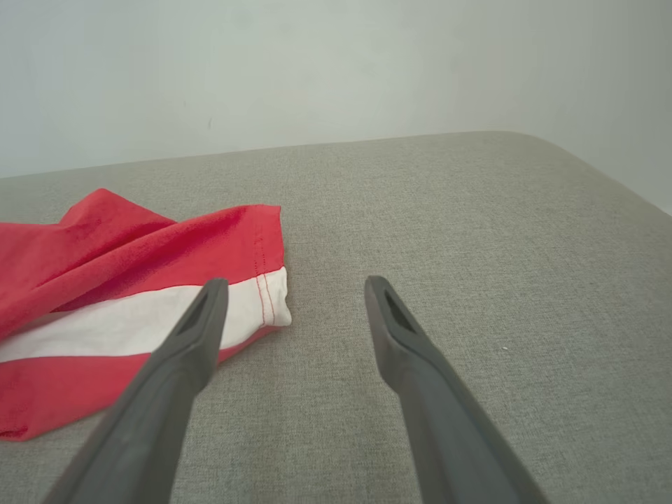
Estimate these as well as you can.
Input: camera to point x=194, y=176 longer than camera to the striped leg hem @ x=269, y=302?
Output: Yes
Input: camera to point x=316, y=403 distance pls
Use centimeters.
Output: 17.4 cm
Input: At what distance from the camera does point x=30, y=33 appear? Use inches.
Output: 19.3 in
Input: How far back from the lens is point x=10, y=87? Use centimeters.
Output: 52.5 cm
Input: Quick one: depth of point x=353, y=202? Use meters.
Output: 0.313 m
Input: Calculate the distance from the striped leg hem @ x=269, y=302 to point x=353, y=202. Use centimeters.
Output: 15.9 cm
